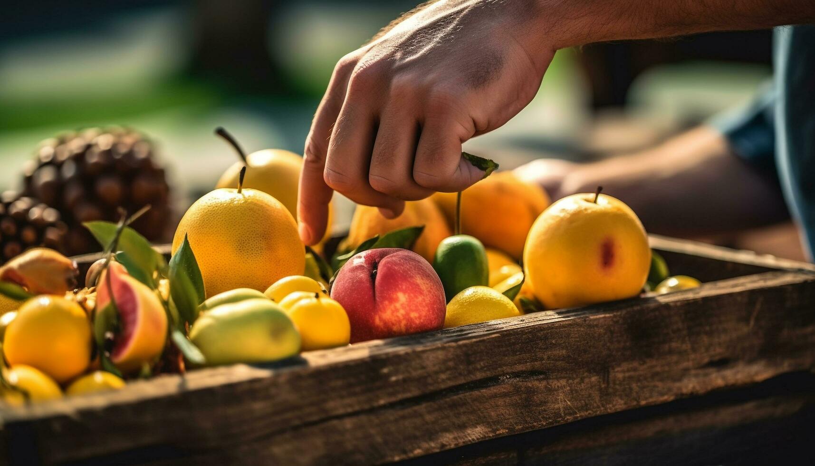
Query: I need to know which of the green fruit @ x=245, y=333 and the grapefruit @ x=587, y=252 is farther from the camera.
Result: the grapefruit
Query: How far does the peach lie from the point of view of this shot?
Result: 65.3 cm
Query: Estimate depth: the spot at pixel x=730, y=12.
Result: 75.7 cm
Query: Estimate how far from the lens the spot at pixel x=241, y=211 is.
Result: 70.6 cm
